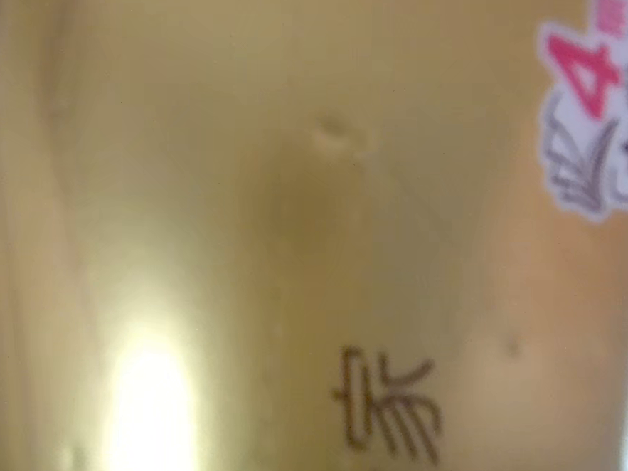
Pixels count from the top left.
[request] How far does the spot at pixel [45, 452] lie from the point of view of this shot?
A) 5.3 cm
B) 0.6 cm
C) 1.3 cm
D) 2.6 cm
[reply] A
[request] How far away from the viewer does the spot at pixel [71, 398] sit?
A) 46.0 cm
B) 10.8 cm
C) 5.2 cm
D) 22.3 cm
[reply] C
[request] how far apart the spot at pixel [545, 463] and the spot at pixel [71, 398]
A) 5.2 cm
B) 3.2 cm
[reply] A
[request] How much is the distance from the spot at pixel [534, 454] to the spot at pixel [45, 452]?
A) 19.9 cm
B) 2.7 cm
C) 10.2 cm
D) 5.3 cm
[reply] D
[request] Is the spot at pixel [534, 454] in excess of 7.1 cm from the lens?
A) No
B) Yes
[reply] A
[request] Let me know the depth of the spot at pixel [545, 463].
A) 3.2 cm
B) 5.6 cm
[reply] B
